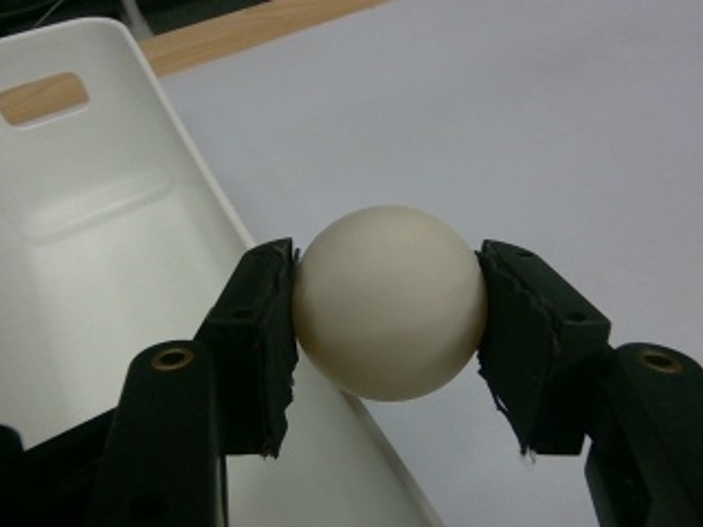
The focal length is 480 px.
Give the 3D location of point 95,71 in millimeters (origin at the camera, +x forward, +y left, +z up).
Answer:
(236, 129, 97)

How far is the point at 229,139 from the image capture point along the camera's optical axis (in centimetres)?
31.3

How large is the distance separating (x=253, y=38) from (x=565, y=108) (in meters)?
0.257

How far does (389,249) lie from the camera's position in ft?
0.257

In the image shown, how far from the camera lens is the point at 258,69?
0.360 meters

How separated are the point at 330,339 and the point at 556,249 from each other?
0.717 ft

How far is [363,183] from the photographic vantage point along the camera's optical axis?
290mm

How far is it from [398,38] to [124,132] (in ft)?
0.761

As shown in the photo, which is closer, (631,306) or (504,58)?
(631,306)

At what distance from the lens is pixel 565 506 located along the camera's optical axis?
0.617 ft

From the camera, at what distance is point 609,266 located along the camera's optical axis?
0.838ft

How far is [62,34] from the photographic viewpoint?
219 millimetres

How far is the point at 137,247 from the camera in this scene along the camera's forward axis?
26.1cm

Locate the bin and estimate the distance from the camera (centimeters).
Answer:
(20,264), 24.8 centimeters

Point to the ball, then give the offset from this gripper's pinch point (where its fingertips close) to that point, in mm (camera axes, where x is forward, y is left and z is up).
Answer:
[387,301], offset (-39, 2, 2)

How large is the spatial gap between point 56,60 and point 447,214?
0.705 feet

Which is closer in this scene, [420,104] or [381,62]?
[420,104]

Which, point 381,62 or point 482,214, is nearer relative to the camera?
point 482,214

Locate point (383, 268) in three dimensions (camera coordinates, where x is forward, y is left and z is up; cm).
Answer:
(7.7, -0.5, -0.1)
